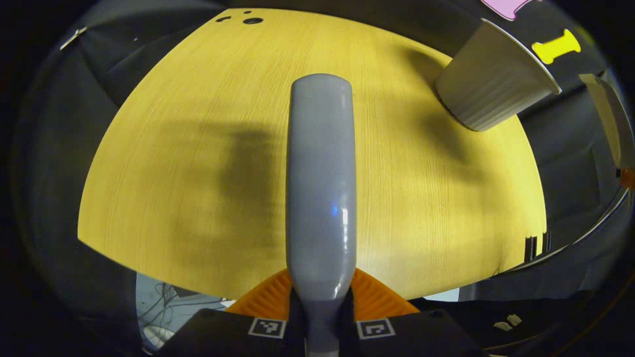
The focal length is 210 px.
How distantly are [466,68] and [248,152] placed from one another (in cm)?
42.8

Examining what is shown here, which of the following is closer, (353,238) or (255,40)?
(353,238)

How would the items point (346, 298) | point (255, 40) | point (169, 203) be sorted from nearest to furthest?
point (346, 298) < point (169, 203) < point (255, 40)

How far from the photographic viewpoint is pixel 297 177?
105mm

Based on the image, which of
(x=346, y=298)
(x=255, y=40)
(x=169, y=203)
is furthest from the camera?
(x=255, y=40)

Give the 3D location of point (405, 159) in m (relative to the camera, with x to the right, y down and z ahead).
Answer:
(0.133, -0.033, 0.295)

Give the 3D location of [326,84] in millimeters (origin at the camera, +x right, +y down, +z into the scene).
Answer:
(5, -63, 112)

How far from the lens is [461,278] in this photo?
0.817 ft

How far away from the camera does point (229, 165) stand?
244mm

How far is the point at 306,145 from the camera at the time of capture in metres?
0.11

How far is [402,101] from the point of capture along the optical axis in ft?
1.10

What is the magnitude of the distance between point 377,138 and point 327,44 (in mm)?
272

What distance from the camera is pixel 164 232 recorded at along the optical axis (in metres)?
0.20

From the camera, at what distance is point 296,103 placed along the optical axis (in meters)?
0.11

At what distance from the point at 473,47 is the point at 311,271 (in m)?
0.47

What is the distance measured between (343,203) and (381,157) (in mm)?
209

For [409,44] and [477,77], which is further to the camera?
[409,44]

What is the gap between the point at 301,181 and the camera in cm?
10.4

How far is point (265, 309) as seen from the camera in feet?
0.27

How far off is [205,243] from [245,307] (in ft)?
0.53

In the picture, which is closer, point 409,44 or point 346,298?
point 346,298

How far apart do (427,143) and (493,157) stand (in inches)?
8.87

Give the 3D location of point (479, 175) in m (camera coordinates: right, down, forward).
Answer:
(0.321, -0.005, 0.323)
